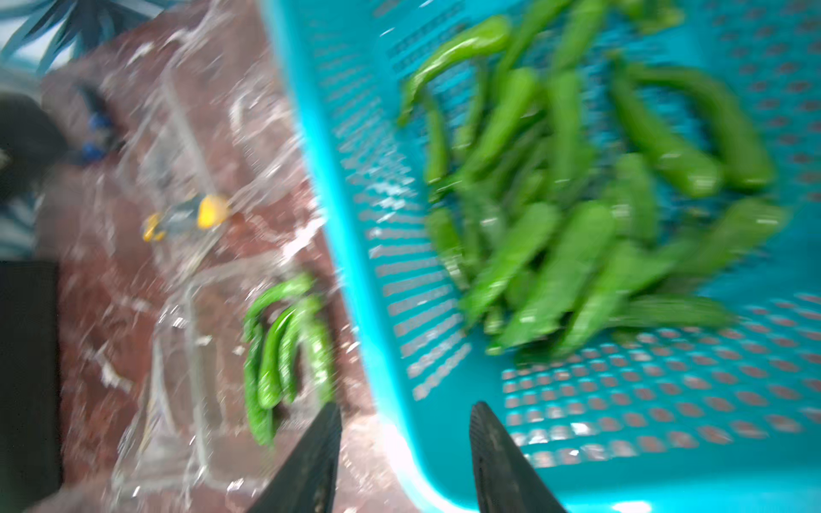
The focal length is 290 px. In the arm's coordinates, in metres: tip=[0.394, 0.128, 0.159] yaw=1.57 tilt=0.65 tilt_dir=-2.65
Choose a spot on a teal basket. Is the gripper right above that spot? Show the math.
Teal basket: at (677, 423)
Spot straight below the gripper: (455, 353)
Offset right in the picture ≈ 0.100 m
Offset up in the picture ≈ -0.015 m
Picture right, in the arm's axes = (cos(yaw), sin(yaw)) = (cos(1.57), sin(1.57)) = (0.001, 1.000)
Picture up, in the arm's axes = (-sin(yaw), cos(yaw)) = (-1.000, 0.001)
Move = offset right × picture right + offset up × picture up = 0.100 × (0.001, 1.000) + (-0.015) × (-1.000, 0.001) = (0.015, 0.100) m
Goal = tip + move = (0.394, 0.128) + (0.015, 0.100) = (0.409, 0.228) m
Length of the move = √(0.015² + 0.100²) = 0.101 m
Lined up (within 0.02 m)? 0.101 ≥ 0.02, so no
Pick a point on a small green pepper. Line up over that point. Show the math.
Small green pepper: at (528, 236)
Spot straight below the gripper: (455, 353)
Offset right in the picture ≈ 0.045 m
Offset up in the picture ≈ 0.066 m
Picture right, in the arm's axes = (cos(yaw), sin(yaw)) = (cos(1.57), sin(1.57)) = (0.001, 1.000)
Picture up, in the arm's axes = (-sin(yaw), cos(yaw)) = (-1.000, 0.001)
Move = offset right × picture right + offset up × picture up = 0.045 × (0.001, 1.000) + 0.066 × (-1.000, 0.001) = (-0.066, 0.045) m
Goal = tip + move = (0.394, 0.128) + (-0.066, 0.045) = (0.328, 0.173) m
Length of the move = √((-0.066)² + 0.045²) = 0.080 m
Lined up to begin with (within 0.02 m)? 0.080 ≥ 0.02, so no
